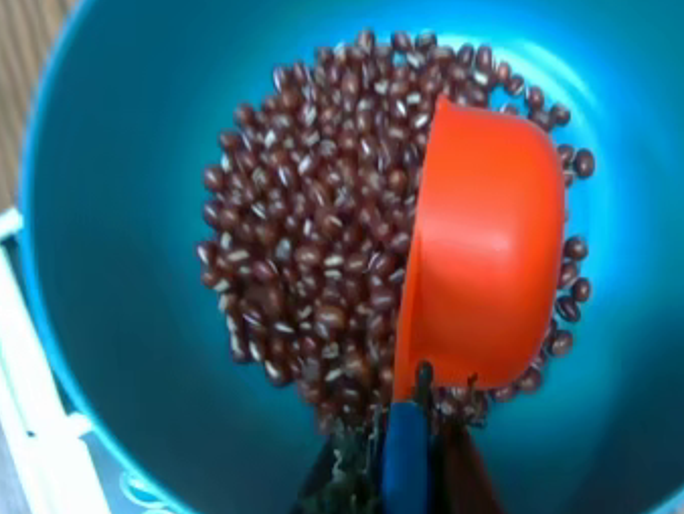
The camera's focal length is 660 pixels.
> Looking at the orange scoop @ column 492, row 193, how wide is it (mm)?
29 mm or so.
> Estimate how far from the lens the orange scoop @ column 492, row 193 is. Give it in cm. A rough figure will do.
Close to 12 cm.
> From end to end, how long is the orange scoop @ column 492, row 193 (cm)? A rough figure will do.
6 cm end to end.
